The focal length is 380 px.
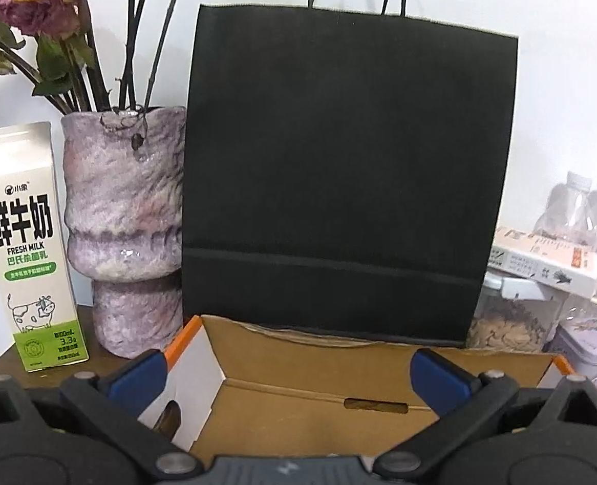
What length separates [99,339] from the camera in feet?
1.151

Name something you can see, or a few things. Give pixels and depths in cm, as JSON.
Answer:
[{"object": "black paper bag", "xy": [343, 183], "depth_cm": 28.2}, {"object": "milk carton", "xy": [31, 250], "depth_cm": 27.3}]

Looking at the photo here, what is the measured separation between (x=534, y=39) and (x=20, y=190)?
534mm

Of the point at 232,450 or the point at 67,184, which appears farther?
the point at 67,184

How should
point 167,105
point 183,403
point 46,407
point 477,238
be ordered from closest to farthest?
point 46,407, point 183,403, point 477,238, point 167,105

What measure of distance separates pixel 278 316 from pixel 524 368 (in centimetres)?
22.7

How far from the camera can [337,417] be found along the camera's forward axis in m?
0.300

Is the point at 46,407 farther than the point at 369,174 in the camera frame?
No

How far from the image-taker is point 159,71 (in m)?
0.365

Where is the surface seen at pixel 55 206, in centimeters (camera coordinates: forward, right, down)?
(27.8, -20.7, -3.3)

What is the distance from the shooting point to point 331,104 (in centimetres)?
26.6

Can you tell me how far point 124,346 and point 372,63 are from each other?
1.103 ft

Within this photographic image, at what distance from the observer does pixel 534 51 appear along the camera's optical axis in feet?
1.082

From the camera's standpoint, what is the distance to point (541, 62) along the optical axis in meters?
0.333

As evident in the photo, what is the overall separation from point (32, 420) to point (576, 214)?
1.602 ft

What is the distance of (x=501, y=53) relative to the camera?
0.230 m

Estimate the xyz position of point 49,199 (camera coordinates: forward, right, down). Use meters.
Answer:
(0.272, -0.209, -0.039)

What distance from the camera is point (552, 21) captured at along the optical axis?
31.4cm
